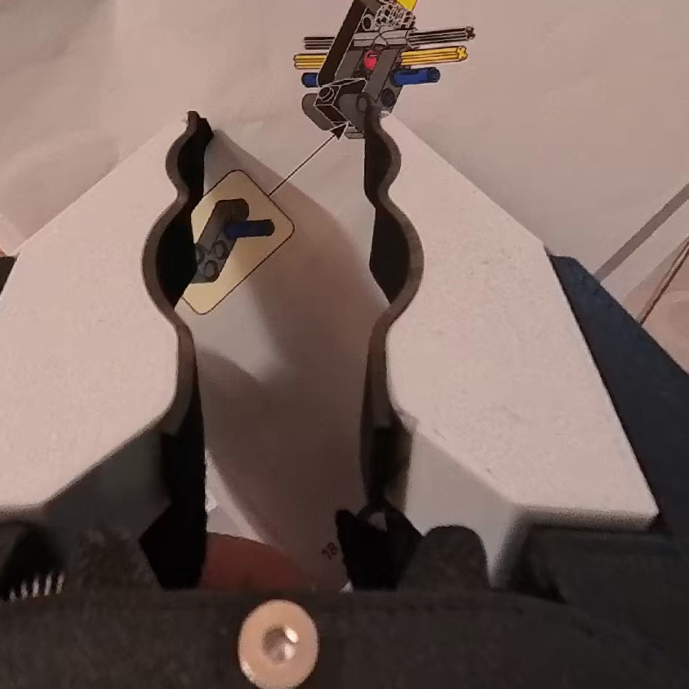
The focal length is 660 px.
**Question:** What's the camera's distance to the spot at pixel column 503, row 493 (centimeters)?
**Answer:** 7 cm.

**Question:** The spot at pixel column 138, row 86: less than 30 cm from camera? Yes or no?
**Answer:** Yes.

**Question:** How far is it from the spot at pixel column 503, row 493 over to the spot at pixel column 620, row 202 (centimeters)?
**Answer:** 10 cm.

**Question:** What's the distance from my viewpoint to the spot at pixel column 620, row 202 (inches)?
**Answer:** 6 in.

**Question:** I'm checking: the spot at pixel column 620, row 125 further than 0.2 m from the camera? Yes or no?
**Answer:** No.

